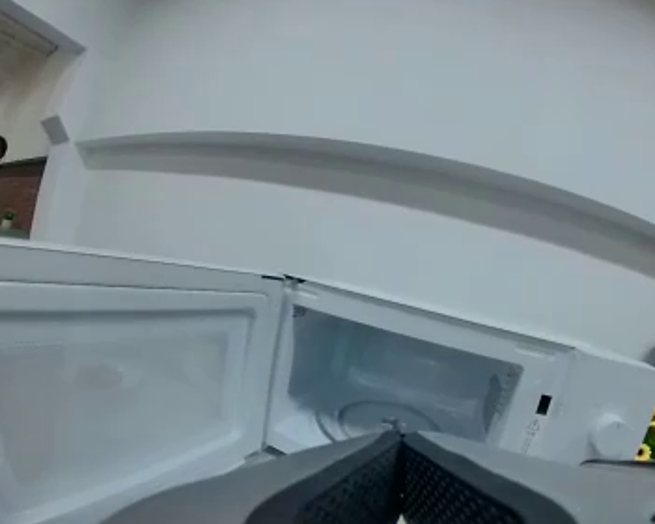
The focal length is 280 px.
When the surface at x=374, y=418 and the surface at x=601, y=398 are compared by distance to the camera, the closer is the surface at x=601, y=398.
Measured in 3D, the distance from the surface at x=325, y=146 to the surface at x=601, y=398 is 44.9 in.
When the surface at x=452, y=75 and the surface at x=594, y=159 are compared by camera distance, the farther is the surface at x=452, y=75.
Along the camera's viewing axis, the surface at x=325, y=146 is 43.6 in out.
